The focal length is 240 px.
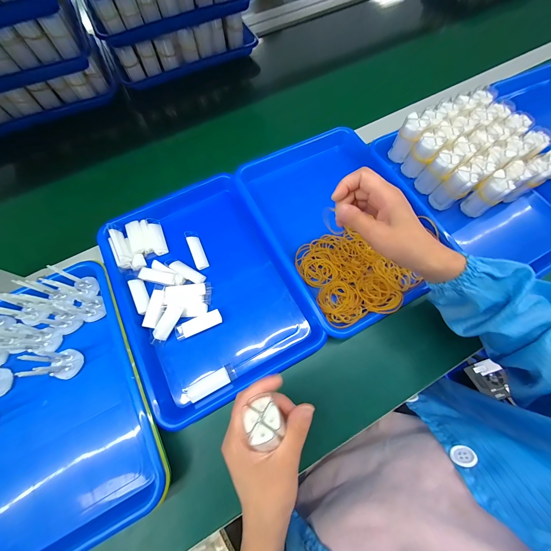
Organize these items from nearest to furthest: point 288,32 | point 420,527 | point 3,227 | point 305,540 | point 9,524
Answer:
point 420,527 < point 305,540 < point 9,524 < point 3,227 < point 288,32

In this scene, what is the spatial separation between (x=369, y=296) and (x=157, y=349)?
0.312 metres

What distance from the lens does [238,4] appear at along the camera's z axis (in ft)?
1.733

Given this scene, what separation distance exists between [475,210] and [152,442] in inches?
22.65

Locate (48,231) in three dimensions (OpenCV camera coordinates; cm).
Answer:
(-58.2, -11.2, 62.1)

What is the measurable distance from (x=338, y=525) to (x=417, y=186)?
1.607ft

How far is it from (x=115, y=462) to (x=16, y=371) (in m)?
0.193

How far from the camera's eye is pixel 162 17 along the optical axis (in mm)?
493

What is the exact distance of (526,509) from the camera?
0.170 metres

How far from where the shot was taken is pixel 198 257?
1.257 ft

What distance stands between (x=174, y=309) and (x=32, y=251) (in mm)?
513

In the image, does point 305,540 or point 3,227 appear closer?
point 305,540

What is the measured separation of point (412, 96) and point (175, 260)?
120.7 cm

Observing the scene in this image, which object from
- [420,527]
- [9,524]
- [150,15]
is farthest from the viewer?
[150,15]

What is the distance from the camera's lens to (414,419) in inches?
11.52

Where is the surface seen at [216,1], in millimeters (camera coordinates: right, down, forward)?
(-126, -578, 512)

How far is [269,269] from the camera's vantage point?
388mm

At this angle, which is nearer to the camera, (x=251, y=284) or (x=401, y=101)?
(x=251, y=284)

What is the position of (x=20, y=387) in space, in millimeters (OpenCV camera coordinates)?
(-350, 153, 332)

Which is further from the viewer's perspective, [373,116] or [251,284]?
[373,116]

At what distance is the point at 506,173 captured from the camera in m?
0.364

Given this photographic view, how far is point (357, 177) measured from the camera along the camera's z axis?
0.263 metres

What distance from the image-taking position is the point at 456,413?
0.972ft
